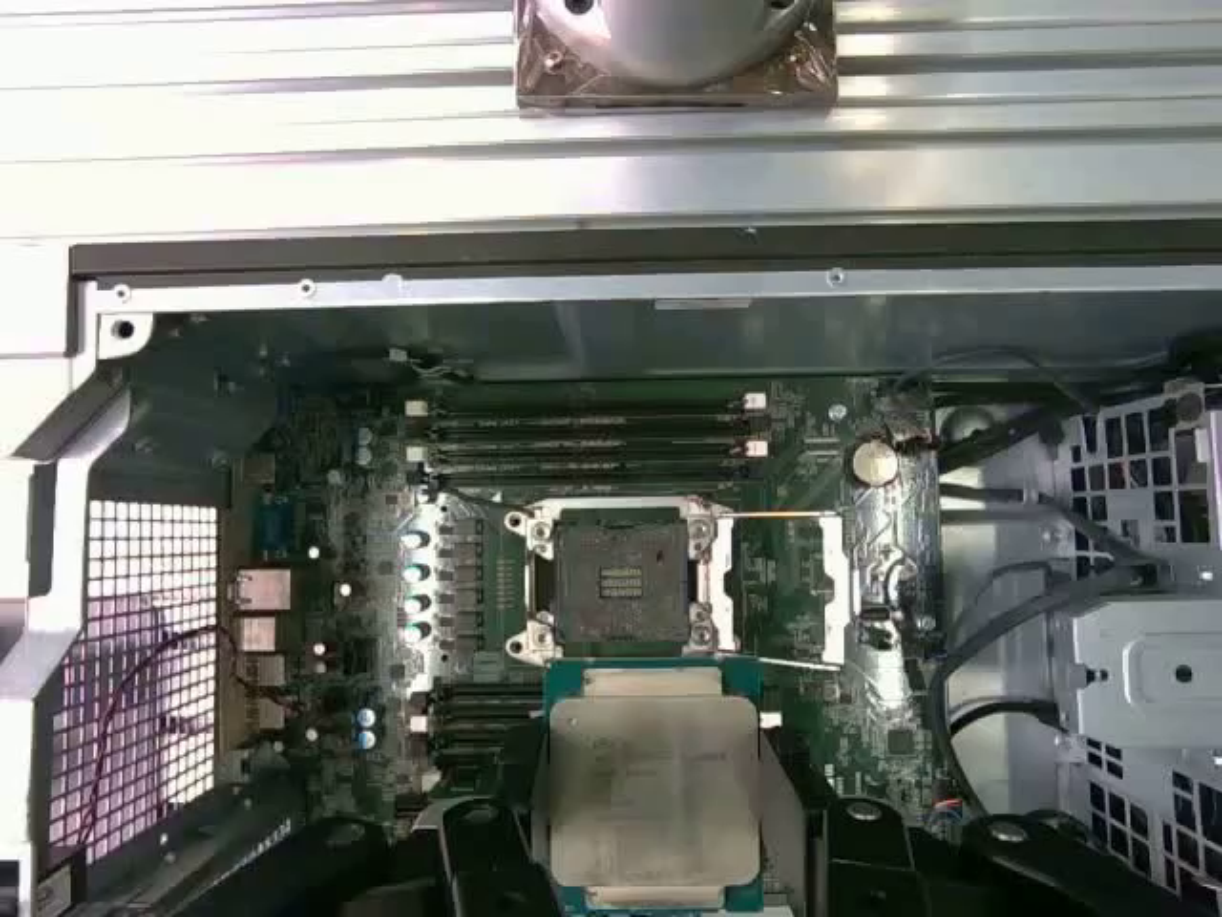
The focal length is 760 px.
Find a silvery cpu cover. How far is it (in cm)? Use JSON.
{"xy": [587, 52], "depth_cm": 36.4}
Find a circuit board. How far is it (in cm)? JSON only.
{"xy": [392, 488], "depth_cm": 34.3}
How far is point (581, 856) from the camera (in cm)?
15.3
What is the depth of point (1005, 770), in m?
0.341
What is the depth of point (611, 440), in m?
0.341
